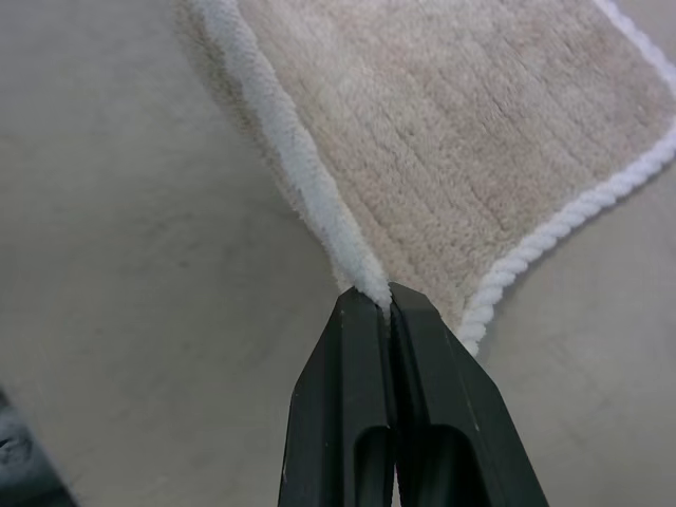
Query: Please tell me the depth of point (91,160) as seen from the camera. Report lengths in m. Digits only.
Result: 0.155
Query: I'd like the distance from the camera to point (106,256). Report lengths in m. Digits only.
Result: 0.147
Query: How far is point (91,160) to point (156,241) (m)? Digits only.
Result: 0.041
Query: Distance between point (428,29) and point (52,201) please
Report lengths in m. Digits only.
Result: 0.157
